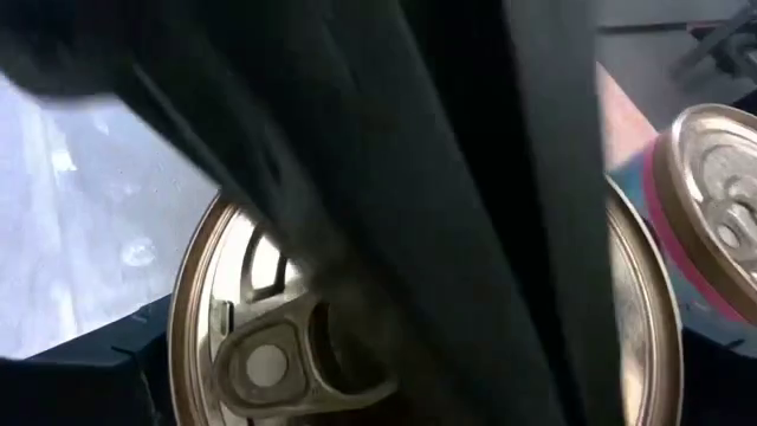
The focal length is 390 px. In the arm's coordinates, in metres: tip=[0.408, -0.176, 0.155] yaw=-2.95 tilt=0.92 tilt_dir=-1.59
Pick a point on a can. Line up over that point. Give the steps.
Can: at (687, 181)
Where the gripper would land: (329, 364)
Error right in the picture ≈ 0.082 m
Error up in the picture ≈ 0.031 m
Picture right, in the arm's axes = (cos(yaw), sin(yaw)) = (cos(-2.95), sin(-2.95)) = (-0.982, -0.190)
Picture up, in the arm's axes = (-sin(yaw), cos(yaw)) = (0.190, -0.982)
Move = error right × picture right + error up × picture up = 0.082 × (-0.982, -0.190) + 0.031 × (0.190, -0.982) = (-0.075, -0.046) m
Target = tip + move = (0.408, -0.176) + (-0.075, -0.046) = (0.333, -0.222) m
Length of the move = √((-0.075)² + (-0.046)²) = 0.088 m
Lined up before moving (within 0.02 m)? 0.088 ≥ 0.02, so no
